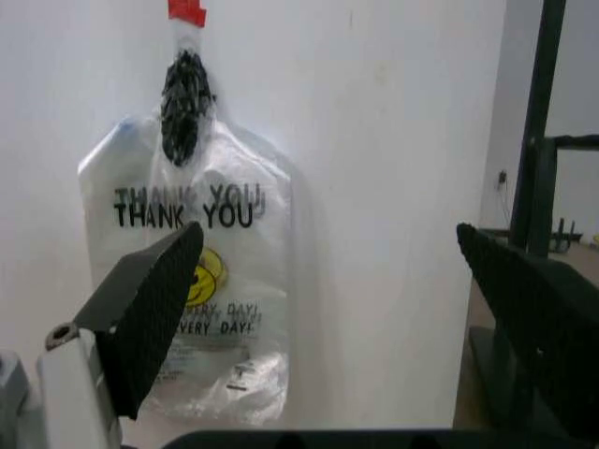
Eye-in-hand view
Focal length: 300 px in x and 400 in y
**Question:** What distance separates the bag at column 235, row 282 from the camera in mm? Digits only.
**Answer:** 491

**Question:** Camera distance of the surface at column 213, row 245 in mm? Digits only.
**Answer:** 487

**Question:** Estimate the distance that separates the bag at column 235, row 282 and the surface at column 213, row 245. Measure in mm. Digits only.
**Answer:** 56

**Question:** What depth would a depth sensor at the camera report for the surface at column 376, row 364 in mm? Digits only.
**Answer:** 574

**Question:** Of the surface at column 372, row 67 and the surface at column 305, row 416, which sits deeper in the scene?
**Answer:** surface at column 305, row 416

